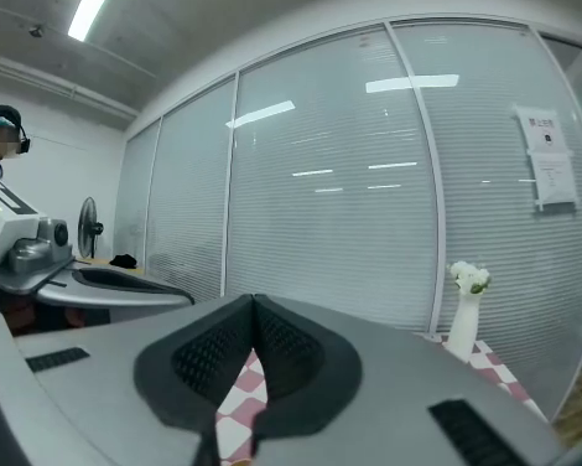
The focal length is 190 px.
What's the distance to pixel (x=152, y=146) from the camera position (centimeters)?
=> 150.4 cm
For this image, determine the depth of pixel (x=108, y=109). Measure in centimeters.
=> 137.3 cm
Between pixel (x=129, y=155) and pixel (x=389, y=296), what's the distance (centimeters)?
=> 303.1 cm
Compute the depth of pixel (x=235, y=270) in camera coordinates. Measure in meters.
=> 1.064 m
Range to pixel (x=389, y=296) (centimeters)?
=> 76.9 cm
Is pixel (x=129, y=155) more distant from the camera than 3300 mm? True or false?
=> false
